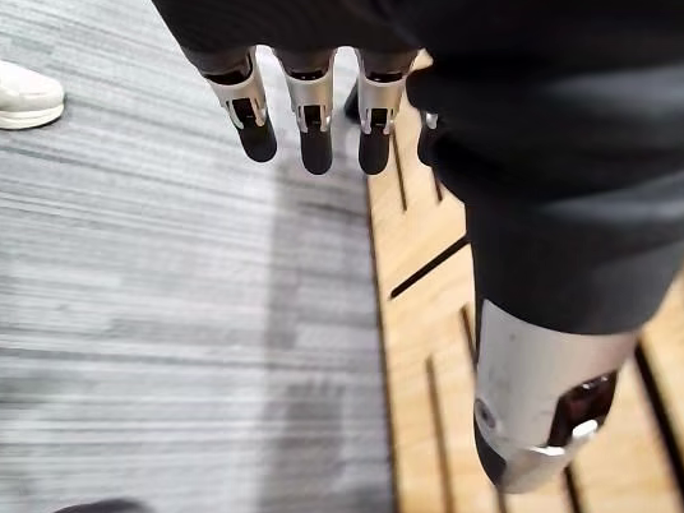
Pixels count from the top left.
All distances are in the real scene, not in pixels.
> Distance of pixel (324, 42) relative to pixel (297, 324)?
635 mm
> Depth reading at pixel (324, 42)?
84 mm
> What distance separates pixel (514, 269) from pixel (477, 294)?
15 mm
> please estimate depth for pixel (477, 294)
85 mm
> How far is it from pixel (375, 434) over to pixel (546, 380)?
651 mm
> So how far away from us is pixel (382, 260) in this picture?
793 mm
